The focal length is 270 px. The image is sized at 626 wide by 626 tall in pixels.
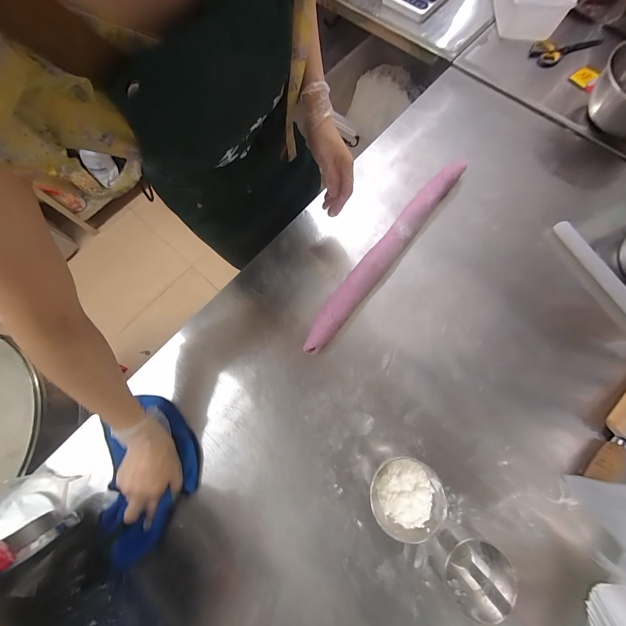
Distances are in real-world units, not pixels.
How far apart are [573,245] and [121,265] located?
63.13 inches

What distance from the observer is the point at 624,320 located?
525 millimetres

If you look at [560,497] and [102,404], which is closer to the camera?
[102,404]

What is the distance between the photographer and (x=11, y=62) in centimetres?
13.9

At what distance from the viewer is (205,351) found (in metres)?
0.523

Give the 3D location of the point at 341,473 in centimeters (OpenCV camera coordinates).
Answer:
(4.9, 27.4, 46.1)

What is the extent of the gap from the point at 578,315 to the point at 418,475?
0.501 meters

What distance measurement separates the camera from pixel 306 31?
31.6cm

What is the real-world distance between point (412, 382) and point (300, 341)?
0.220 meters

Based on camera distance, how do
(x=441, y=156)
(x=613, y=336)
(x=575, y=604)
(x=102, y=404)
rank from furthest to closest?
(x=441, y=156) → (x=613, y=336) → (x=575, y=604) → (x=102, y=404)

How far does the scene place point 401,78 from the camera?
1205 millimetres

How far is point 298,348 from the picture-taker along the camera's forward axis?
1.700 feet

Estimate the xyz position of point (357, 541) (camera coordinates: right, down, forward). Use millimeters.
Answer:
(72, 365, 432)

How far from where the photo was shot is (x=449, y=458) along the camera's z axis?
460 millimetres

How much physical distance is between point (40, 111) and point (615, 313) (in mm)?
864

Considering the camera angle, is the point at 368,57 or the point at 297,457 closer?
the point at 297,457

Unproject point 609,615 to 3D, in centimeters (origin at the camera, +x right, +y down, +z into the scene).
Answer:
(38.1, 38.9, 34.7)

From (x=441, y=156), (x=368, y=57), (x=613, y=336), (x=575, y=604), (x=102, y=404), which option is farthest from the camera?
(x=368, y=57)

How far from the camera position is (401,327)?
0.522 metres

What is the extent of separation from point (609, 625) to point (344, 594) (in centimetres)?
33.6

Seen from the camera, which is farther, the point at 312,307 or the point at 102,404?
the point at 312,307

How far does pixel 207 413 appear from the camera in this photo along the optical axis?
49.4 cm

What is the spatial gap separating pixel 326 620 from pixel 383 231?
2.214ft
